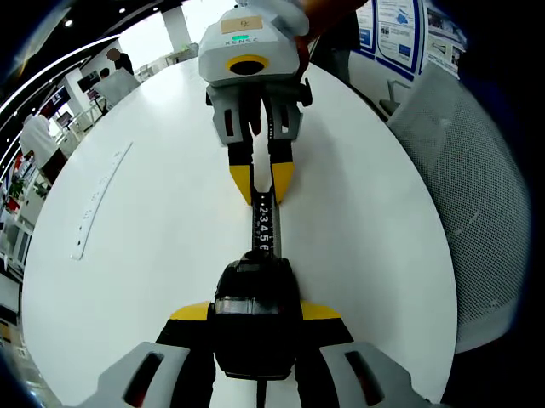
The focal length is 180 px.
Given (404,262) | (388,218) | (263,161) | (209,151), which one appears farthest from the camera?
(209,151)

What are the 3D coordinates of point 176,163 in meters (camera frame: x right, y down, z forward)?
(-0.136, -0.082, 0.258)

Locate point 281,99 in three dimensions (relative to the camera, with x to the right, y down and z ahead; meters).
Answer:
(0.018, -0.107, 0.143)

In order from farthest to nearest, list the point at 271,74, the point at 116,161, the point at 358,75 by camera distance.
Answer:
the point at 358,75 > the point at 116,161 > the point at 271,74

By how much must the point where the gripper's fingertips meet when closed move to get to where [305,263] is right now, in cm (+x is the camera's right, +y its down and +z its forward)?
(3.7, -1.2, 5.0)

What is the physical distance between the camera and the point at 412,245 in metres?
0.16

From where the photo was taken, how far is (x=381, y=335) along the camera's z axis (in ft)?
0.39

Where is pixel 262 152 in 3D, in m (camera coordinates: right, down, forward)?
(0.001, -0.089, 0.248)

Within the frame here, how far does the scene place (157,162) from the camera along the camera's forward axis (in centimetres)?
26.9

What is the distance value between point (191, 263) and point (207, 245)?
0.03 m

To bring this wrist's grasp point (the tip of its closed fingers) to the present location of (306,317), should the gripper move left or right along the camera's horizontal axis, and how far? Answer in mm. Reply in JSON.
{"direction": "right", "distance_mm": 20}

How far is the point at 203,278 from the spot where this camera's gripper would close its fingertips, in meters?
0.08

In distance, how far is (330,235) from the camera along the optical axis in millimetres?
177

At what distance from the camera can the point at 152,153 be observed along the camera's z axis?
0.29 metres

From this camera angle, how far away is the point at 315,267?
16.3 centimetres

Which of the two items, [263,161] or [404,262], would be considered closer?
[404,262]

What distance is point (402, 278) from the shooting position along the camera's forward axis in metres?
0.14

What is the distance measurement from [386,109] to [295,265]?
3.382ft

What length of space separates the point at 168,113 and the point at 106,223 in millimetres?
326

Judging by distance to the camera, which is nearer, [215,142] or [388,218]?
[388,218]

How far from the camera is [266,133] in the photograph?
0.896 ft

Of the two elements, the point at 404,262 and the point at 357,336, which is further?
the point at 404,262

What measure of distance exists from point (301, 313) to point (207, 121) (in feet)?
1.16

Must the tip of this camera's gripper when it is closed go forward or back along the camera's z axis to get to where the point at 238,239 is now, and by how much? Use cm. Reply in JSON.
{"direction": "forward", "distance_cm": 6.9}

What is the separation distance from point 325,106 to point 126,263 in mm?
442

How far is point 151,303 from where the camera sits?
15.4 cm

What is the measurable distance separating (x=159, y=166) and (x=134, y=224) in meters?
0.11
